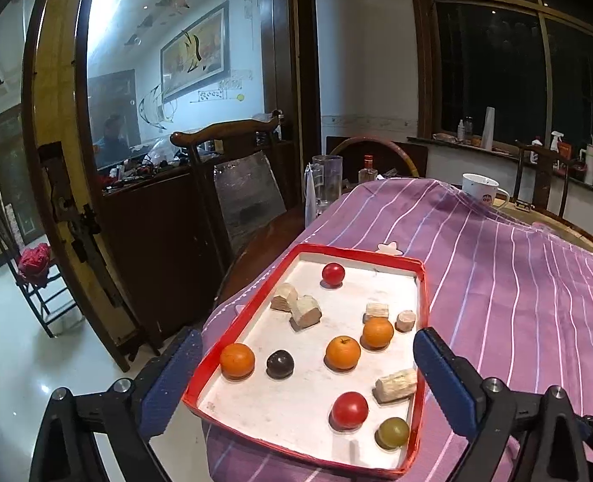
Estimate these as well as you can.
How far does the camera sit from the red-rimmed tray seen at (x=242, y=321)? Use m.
0.289
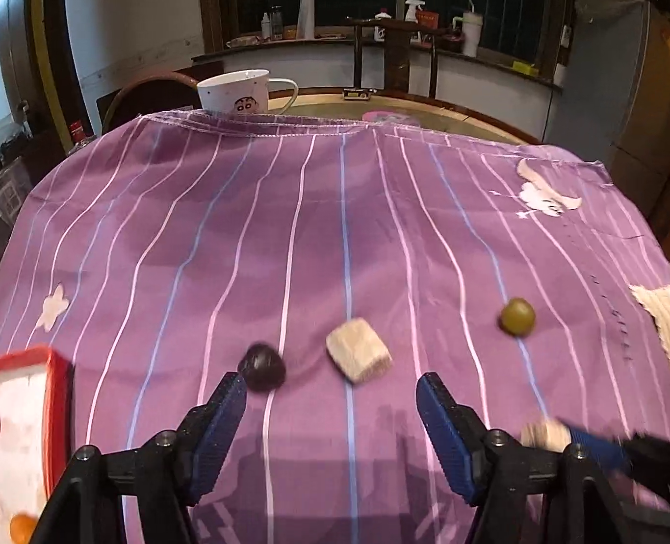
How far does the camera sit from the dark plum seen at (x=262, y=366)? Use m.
0.154
